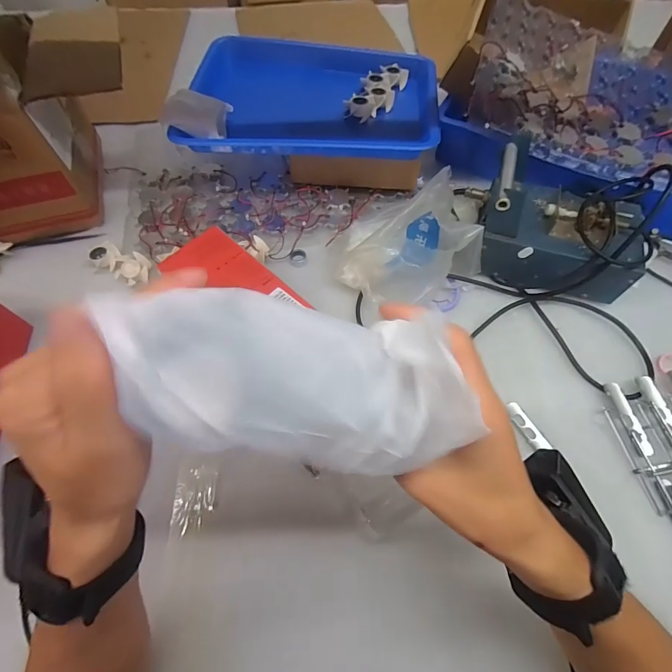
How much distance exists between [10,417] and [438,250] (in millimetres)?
414

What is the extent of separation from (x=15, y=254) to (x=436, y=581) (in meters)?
0.658

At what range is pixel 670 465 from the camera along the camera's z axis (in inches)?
14.67

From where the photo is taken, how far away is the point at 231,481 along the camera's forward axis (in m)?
0.378

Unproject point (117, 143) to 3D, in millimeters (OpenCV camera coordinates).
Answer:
(-370, -325, 632)

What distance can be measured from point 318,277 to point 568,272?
30.4cm

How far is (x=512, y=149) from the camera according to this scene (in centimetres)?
43.9

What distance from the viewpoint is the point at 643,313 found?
45.9cm

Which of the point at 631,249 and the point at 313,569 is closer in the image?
the point at 313,569

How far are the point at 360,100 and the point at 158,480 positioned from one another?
520 mm

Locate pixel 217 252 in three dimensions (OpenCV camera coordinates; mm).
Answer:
(-135, -95, 423)

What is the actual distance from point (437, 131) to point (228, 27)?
0.646 meters

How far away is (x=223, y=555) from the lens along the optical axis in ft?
1.150

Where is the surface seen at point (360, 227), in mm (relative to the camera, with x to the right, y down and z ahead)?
(32, -142, 492)

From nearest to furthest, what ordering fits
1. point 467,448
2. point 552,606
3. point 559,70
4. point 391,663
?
point 467,448, point 552,606, point 391,663, point 559,70

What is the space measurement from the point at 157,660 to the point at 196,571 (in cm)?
6.6

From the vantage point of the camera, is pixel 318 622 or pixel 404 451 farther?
pixel 318 622

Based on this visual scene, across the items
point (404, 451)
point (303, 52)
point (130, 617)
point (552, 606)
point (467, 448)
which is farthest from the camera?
point (303, 52)

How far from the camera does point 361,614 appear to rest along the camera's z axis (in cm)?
31.8

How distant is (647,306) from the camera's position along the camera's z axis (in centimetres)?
45.9

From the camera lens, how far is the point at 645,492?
0.364m

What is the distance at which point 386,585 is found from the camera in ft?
1.072

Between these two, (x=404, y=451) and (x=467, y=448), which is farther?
(x=467, y=448)
